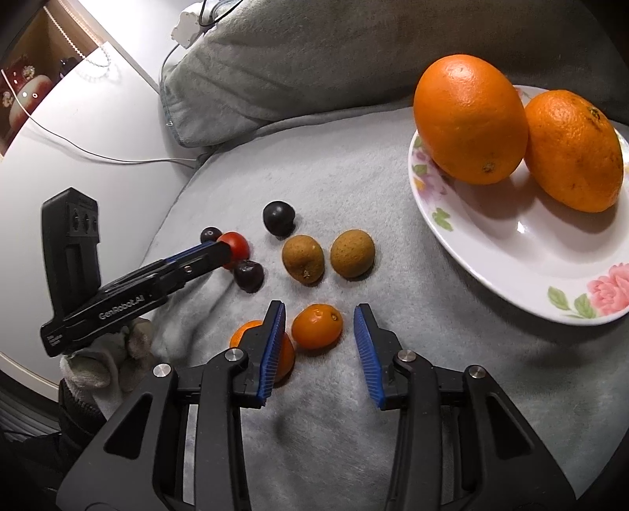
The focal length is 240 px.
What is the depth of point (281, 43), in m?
0.188
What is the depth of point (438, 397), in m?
0.055
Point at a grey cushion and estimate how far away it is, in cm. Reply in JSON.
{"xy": [278, 59], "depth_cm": 21.0}
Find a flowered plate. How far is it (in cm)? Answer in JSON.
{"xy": [514, 252], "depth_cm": 9.0}
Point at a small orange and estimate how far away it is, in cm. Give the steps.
Position in the image: (317, 325)
Edge pixels: (291, 326), (342, 326)
Span in pixels = 342 - 291 = 51 px
True span ≈ 2.7 cm
Depth = focal length * true span / span in pixels = 240 * 2.7 / 51 = 12.7 cm
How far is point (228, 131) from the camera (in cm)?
35.7
